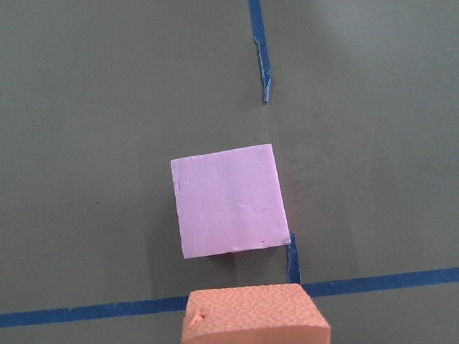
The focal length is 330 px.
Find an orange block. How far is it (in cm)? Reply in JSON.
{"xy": [276, 313], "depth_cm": 13.3}
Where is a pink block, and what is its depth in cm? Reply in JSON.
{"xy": [228, 197], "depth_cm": 19.7}
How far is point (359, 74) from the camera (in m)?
0.268
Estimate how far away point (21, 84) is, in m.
0.286
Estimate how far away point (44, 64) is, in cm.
28.8
